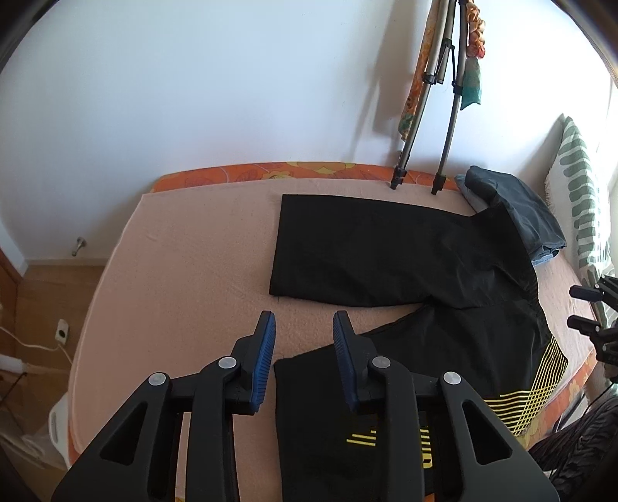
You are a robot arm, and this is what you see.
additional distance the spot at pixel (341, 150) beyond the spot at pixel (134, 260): 0.19 meters
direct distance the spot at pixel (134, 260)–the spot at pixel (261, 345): 0.35 meters
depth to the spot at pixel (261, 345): 0.08 meters
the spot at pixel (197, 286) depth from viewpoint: 0.29 meters
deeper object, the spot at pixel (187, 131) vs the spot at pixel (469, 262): the spot at pixel (187, 131)
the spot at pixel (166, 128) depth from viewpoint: 0.41 meters
